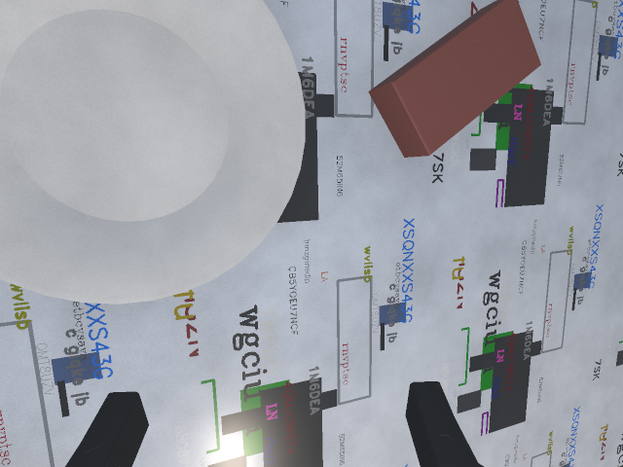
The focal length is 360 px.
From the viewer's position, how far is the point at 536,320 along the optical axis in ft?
0.930

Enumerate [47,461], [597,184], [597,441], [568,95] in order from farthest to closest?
[597,441]
[597,184]
[568,95]
[47,461]

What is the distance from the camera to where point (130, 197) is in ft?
0.558

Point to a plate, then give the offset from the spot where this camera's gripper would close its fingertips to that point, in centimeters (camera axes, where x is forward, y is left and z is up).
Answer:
(141, 143), offset (5.4, 6.8, 9.5)

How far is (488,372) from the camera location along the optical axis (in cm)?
27.4

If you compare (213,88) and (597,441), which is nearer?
(213,88)

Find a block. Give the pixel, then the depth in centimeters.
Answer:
[457,78], 19.6 centimeters

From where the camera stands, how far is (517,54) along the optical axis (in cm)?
20.7

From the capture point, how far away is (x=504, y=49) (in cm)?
20.3

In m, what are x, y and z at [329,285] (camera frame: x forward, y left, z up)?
(0.217, -0.011, -0.031)

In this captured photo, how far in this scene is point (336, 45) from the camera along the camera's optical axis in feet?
0.644

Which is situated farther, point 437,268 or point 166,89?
point 437,268

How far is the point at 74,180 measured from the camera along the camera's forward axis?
0.161m

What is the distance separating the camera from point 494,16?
0.649 ft

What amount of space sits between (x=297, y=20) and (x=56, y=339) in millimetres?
196

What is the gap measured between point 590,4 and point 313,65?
213 millimetres

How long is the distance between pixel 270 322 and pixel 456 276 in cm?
13.1

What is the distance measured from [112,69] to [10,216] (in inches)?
2.96

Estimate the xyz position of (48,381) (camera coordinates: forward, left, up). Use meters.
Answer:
(0.174, 0.126, -0.071)
